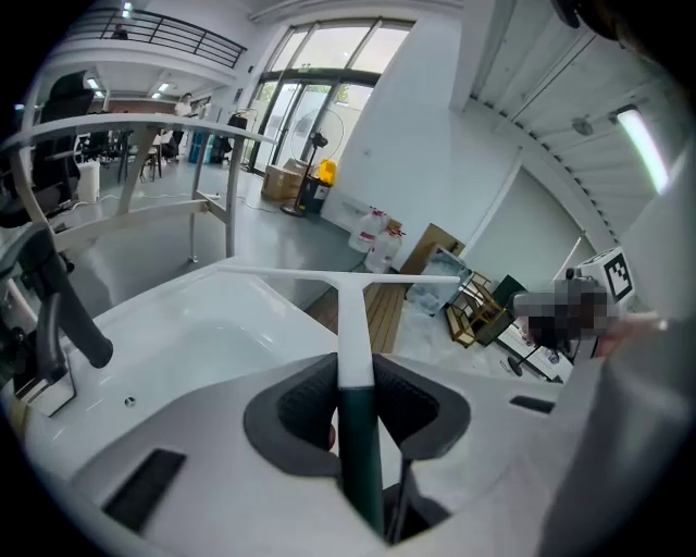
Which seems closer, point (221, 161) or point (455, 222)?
point (455, 222)

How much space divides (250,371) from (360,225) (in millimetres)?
1833

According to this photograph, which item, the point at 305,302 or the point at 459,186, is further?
the point at 459,186

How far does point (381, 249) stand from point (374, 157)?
4.831ft

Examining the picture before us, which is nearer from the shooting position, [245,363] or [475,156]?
[245,363]

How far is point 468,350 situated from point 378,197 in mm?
2491

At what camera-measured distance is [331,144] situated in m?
2.430

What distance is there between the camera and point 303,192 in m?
2.336

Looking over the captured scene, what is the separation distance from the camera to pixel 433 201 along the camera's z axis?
2.064 metres

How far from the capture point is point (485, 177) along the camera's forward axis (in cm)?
167.0

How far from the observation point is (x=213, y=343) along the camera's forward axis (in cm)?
18.8

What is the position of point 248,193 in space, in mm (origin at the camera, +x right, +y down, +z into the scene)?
(-1541, -1233, 2083)

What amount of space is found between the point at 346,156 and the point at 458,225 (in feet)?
6.419

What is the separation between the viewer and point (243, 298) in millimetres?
263

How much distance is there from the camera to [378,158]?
6.817 feet

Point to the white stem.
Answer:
(355, 325)

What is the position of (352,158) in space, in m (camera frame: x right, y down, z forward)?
(0.025, -1.771, 2.183)

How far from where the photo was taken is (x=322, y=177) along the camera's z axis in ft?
7.985
